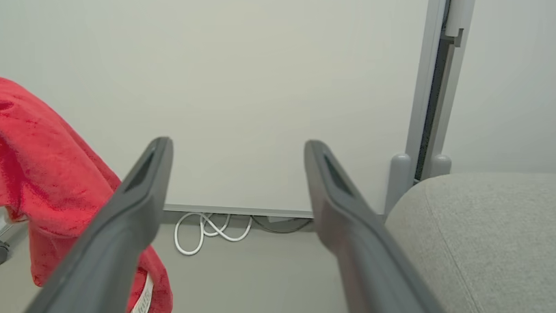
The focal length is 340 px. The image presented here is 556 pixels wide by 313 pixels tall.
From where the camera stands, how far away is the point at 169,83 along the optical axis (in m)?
0.696

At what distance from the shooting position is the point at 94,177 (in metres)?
0.198

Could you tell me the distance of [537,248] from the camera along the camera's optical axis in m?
0.333

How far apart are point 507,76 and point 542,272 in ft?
1.574

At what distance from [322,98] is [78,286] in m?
0.667

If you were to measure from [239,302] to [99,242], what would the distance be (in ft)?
2.264

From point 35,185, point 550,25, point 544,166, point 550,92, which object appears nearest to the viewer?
point 35,185

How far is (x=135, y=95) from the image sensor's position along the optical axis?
71.2cm

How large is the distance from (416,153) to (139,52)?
24.96 inches

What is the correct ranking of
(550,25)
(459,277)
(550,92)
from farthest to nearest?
(550,92), (550,25), (459,277)

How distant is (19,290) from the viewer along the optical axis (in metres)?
0.689

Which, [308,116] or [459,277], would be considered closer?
[459,277]

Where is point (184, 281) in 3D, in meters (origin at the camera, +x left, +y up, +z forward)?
(0.207, -0.276, 0.738)

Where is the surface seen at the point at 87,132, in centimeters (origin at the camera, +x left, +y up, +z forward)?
(46.1, 5.6, 76.0)

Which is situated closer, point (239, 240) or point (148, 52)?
point (148, 52)

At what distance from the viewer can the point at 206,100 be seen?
2.333 ft

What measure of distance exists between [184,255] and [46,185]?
67.2cm

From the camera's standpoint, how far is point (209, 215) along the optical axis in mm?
928

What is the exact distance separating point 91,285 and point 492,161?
2.768 feet

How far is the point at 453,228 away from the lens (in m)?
0.388

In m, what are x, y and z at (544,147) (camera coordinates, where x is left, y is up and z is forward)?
(-0.544, 0.019, 0.726)

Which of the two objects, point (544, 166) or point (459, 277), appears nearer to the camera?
point (459, 277)

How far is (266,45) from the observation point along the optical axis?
650 mm
